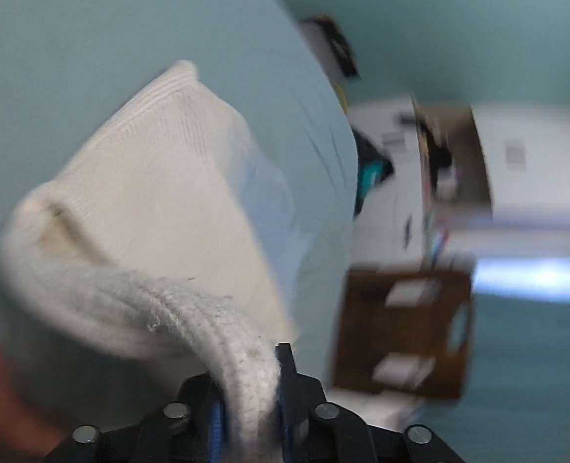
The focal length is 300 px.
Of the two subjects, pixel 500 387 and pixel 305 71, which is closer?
pixel 305 71

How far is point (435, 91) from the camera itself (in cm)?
191.5

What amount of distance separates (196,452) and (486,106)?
2623 millimetres

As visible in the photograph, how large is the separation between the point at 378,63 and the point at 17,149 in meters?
2.214

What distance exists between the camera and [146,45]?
277 mm

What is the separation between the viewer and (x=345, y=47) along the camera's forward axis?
171.4 centimetres

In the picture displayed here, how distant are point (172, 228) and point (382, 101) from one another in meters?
2.334

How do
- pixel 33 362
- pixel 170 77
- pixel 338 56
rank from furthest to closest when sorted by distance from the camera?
pixel 338 56 > pixel 170 77 > pixel 33 362

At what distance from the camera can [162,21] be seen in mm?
298

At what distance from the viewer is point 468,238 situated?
6.170 feet

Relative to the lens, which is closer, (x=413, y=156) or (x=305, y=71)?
(x=305, y=71)

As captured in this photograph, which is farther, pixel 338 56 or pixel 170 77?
pixel 338 56

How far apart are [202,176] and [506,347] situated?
2033mm

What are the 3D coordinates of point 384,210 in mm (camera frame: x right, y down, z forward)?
(609, -138, 1797)

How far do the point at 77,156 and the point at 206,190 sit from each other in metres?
0.145

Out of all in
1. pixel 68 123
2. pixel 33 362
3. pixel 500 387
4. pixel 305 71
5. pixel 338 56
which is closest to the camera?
pixel 33 362

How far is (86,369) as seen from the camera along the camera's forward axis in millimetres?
190

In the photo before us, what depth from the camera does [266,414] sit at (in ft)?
0.247

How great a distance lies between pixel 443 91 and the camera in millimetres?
1897

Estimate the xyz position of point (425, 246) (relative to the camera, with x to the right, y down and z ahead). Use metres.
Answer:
(0.809, 0.065, 1.613)

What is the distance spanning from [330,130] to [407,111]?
1726 millimetres

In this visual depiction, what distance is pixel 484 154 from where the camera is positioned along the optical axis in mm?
1896

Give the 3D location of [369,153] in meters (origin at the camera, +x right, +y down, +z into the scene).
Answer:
(0.509, -0.470, 1.738)
